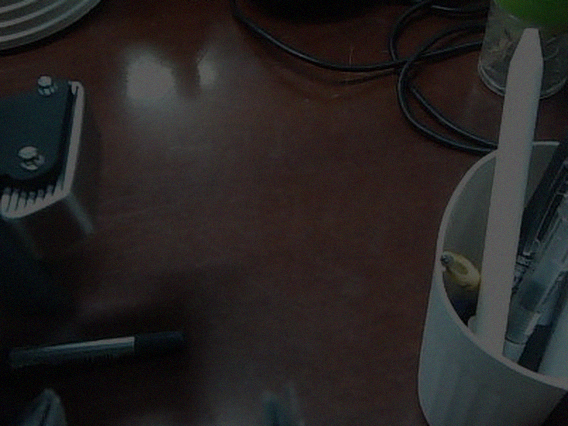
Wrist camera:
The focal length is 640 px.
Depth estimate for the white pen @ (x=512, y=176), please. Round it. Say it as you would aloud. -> Twenty-one centimetres
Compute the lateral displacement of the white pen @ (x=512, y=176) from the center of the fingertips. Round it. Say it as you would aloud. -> Eleven centimetres to the right
